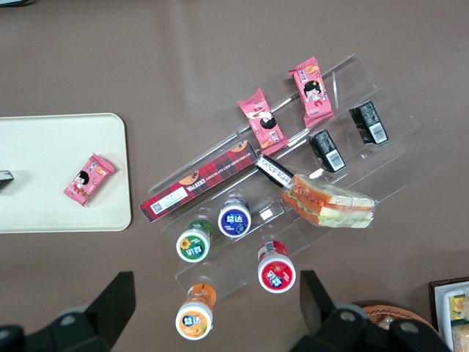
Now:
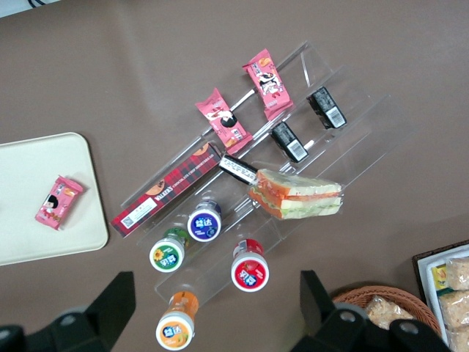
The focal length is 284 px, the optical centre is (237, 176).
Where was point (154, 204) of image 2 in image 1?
[185, 194]
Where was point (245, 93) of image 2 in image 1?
[286, 97]
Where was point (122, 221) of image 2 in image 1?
[152, 206]
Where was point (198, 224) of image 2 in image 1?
[228, 219]
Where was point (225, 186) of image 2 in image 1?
[256, 186]
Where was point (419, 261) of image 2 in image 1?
[436, 288]
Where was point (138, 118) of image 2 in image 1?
[177, 108]
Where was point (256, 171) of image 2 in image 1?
[292, 176]
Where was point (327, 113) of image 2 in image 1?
[371, 128]
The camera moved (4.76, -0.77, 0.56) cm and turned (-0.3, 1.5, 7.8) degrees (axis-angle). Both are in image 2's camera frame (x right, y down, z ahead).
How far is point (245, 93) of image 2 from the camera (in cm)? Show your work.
Same point in image 1: (286, 97)
Lens distortion: small
Corrected for the turn = (286, 97) rotated by (0.3, -1.5, -7.8) degrees = (267, 90)
Parallax in x = 267 - 245 = 22 px
Pixels from centre = 267 - 237 = 30 px
Depth = (focal length · move right - pixels from centre · move ahead) / parallax = (284 · 4.76 - 30 · 0.56) / 22 = (1351.84 - 16.8) / 22 = 1335.04 / 22 = 60.7 cm
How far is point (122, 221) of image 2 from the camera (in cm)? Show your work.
Same point in image 1: (152, 206)
Lens distortion: small
Corrected for the turn = (152, 206) rotated by (0.3, -1.5, -7.8) degrees = (149, 217)
Parallax in x = 149 - 122 = 27 px
Pixels from centre = 149 - 237 = -88 px
Depth = (focal length · move right - pixels from centre · move ahead) / parallax = (284 · 4.76 - (-88) · 0.56) / 27 = (1351.84 - (-49.28)) / 27 = 1401.12 / 27 = 51.9 cm
